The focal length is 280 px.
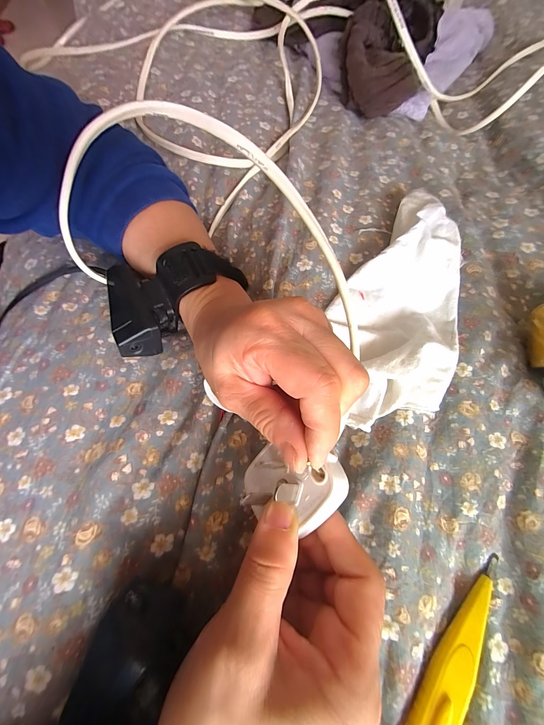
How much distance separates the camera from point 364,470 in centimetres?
19.3

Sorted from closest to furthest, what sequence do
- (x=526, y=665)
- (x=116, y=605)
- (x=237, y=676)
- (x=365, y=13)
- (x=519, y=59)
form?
(x=237, y=676), (x=116, y=605), (x=526, y=665), (x=365, y=13), (x=519, y=59)

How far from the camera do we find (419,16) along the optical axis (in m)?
0.364

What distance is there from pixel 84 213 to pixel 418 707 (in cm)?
40.2

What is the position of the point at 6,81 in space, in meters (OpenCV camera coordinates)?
(-0.169, -0.178, 0.178)

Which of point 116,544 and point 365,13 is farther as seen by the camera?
point 365,13

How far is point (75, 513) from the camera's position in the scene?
0.171m

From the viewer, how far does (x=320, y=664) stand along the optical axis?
11.3cm

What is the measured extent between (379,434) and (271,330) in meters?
0.124

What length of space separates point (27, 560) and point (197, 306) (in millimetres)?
178

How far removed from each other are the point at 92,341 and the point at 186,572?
0.173 m

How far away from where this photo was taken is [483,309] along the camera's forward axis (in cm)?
23.6

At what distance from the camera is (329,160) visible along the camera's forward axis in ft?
0.991

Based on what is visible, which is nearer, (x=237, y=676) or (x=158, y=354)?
(x=237, y=676)

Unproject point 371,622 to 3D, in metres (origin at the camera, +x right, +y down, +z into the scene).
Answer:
(0.042, 0.110, 0.122)

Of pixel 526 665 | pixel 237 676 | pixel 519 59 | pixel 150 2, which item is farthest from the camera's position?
pixel 150 2

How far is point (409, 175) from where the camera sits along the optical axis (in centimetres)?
31.2

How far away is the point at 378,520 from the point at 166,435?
0.148 m

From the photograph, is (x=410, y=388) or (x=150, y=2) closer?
(x=410, y=388)

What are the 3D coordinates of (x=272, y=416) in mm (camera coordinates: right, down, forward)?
(0, 27, 142)

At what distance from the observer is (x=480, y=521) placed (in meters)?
0.181

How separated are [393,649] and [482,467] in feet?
0.394

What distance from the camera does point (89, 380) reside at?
0.206 metres
